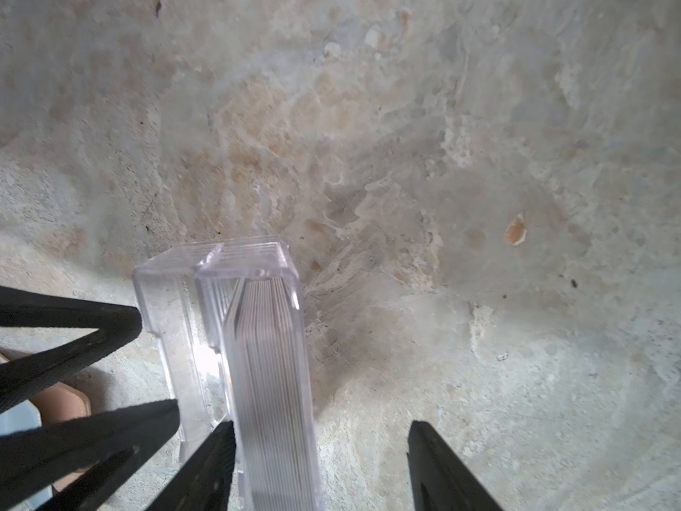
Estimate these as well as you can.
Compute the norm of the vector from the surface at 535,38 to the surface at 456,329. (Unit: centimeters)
I get 11.3cm.
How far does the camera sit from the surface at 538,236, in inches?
The depth is 5.1in.
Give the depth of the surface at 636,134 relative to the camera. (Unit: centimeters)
Roughly 12.0cm from the viewpoint.
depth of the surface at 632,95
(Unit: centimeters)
11.8cm from the camera.
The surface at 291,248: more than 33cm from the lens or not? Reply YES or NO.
NO.
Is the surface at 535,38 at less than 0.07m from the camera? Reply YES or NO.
NO.
